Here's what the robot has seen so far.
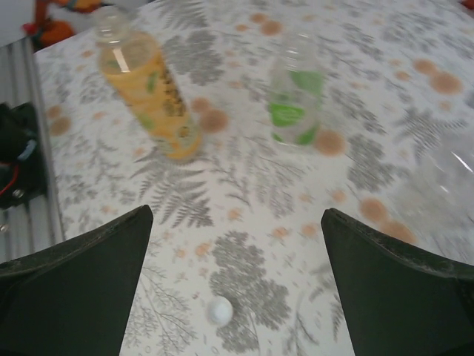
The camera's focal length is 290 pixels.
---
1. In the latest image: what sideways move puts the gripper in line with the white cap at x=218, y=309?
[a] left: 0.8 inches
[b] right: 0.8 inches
[a] left: 0.8 inches
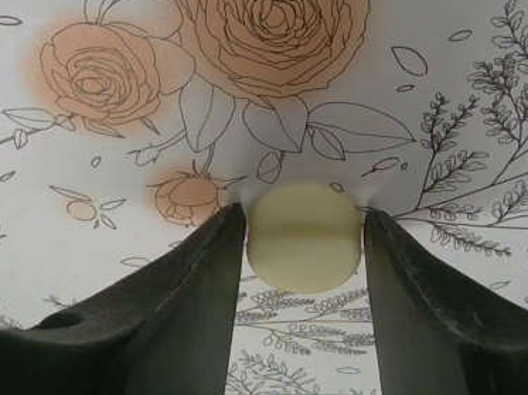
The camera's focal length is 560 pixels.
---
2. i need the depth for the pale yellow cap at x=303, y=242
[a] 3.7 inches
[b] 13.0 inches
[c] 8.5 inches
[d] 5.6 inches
[d] 5.6 inches
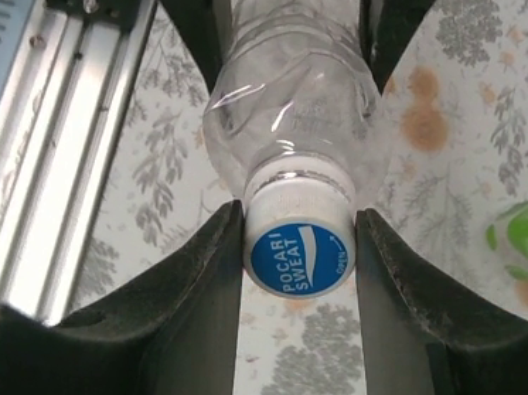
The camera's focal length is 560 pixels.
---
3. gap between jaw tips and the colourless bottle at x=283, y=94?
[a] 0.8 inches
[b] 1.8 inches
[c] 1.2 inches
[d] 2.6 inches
[d] 2.6 inches
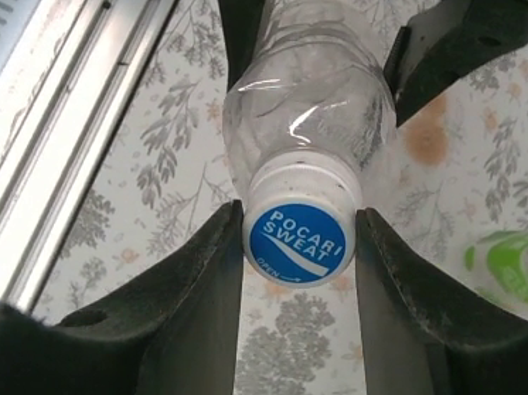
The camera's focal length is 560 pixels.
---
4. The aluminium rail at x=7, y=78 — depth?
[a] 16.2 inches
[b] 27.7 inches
[a] 16.2 inches
